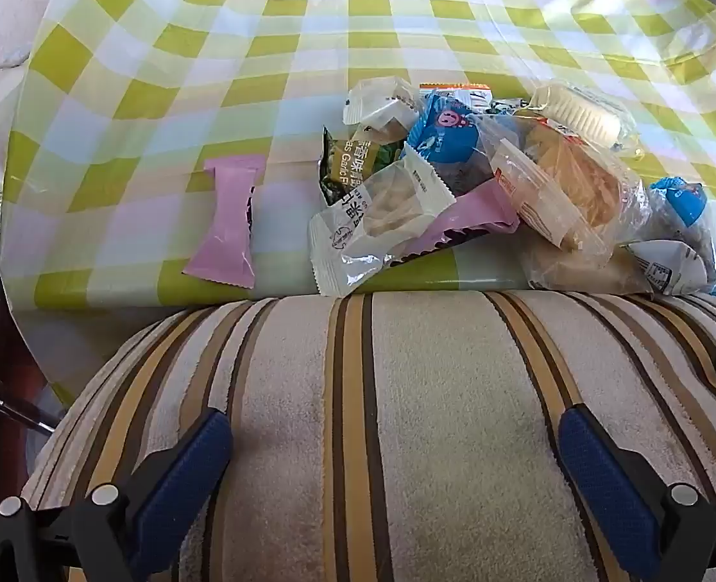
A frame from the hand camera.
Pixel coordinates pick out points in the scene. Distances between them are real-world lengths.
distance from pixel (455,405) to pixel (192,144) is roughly 11 inches
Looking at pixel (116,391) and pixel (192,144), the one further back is pixel (192,144).
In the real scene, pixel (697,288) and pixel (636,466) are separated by 7 inches, point to point.
